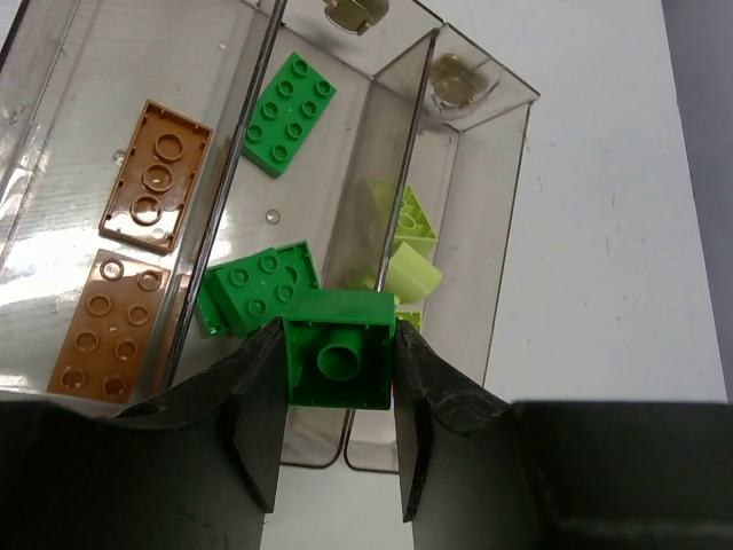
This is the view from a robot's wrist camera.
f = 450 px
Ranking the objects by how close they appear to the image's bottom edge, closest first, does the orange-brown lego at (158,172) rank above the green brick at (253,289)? No
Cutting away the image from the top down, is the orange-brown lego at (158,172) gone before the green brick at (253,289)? Yes
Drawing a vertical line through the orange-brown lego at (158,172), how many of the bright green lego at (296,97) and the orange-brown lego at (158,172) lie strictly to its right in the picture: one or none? One
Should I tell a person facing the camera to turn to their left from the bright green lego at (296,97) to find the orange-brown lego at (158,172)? No
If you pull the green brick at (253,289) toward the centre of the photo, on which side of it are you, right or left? Right
